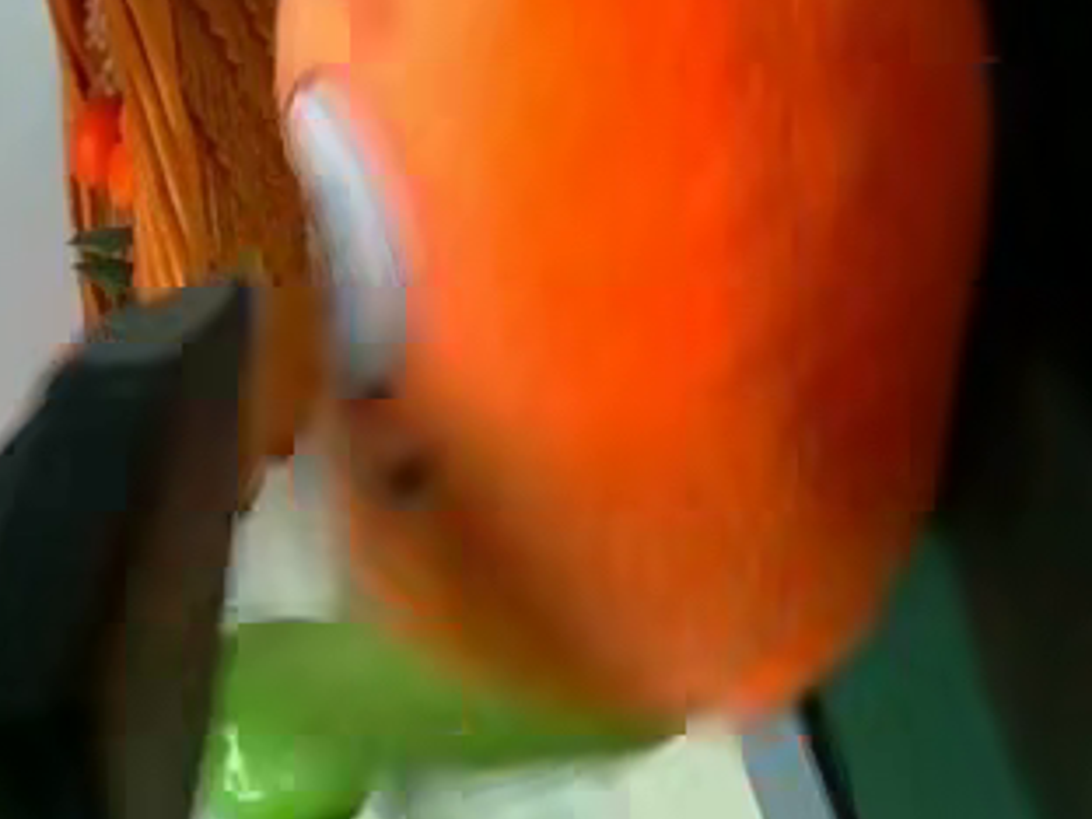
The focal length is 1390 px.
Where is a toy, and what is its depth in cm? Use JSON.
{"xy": [659, 89], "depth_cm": 7.4}
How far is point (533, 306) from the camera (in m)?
0.082
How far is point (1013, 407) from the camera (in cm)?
8.4
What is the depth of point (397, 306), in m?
0.091
